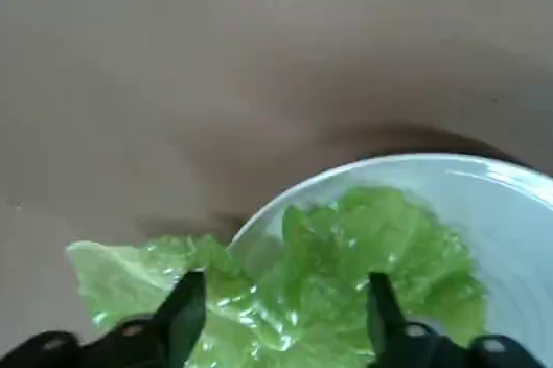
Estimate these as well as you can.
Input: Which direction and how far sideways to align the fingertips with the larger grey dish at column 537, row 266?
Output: Right by 9.3 centimeters
